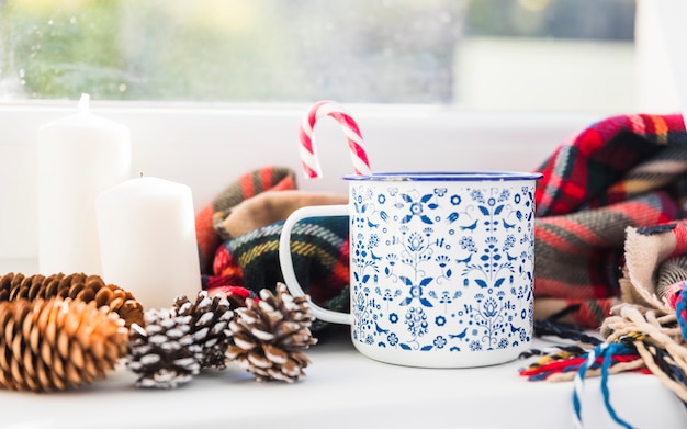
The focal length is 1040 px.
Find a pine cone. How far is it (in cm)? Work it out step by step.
Location: (272, 336)
Edge pixels: (265, 380), (281, 283)
Apparent size = √((281 − 265)² + (380 − 283)²) = 98 px
Real size ≈ 4.1 cm
Distance = focal length × real size ÷ apparent size = 1040 × 4.1 ÷ 98 = 43.5 cm
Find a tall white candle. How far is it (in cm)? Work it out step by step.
Location: (76, 187)
Edge pixels: (60, 270), (87, 94)
Apparent size = √((87 − 60)² + (270 − 94)²) = 178 px
Real size ≈ 8.8 cm
Distance = focal length × real size ÷ apparent size = 1040 × 8.8 ÷ 178 = 51.4 cm
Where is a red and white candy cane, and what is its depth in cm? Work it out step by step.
Location: (348, 132)
Edge pixels: (304, 116), (369, 172)
Apparent size = √((369 − 304)² + (172 − 116)²) = 86 px
Real size ≈ 4.3 cm
Distance = focal length × real size ÷ apparent size = 1040 × 4.3 ÷ 86 = 52.0 cm
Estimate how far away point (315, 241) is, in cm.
52.1
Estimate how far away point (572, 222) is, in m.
0.55
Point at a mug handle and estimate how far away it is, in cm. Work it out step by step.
Location: (289, 260)
Edge pixels: (301, 207), (318, 318)
Apparent size = √((318 − 301)² + (318 − 207)²) = 112 px
Real size ≈ 5.3 cm
Distance = focal length × real size ÷ apparent size = 1040 × 5.3 ÷ 112 = 49.2 cm
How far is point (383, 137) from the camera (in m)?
0.62
